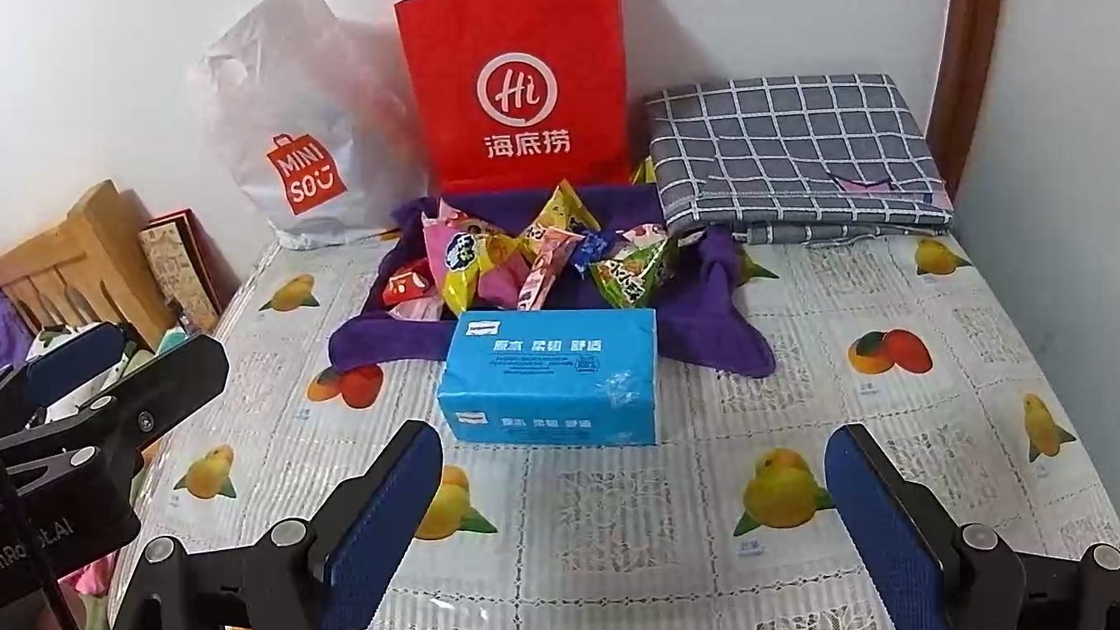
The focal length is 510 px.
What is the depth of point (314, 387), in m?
0.406
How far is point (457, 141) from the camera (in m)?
0.531
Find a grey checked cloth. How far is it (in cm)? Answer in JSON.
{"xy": [765, 157], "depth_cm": 55.1}
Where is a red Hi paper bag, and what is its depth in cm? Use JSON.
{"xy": [515, 59], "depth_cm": 46.9}
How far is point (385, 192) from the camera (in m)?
0.543
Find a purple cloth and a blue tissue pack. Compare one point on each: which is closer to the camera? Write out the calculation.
Purple cloth: at (700, 326), depth ≈ 40.3 cm
Blue tissue pack: at (524, 375), depth ≈ 34.2 cm
Comparison: 34.2 < 40.3
Closer to the camera: blue tissue pack
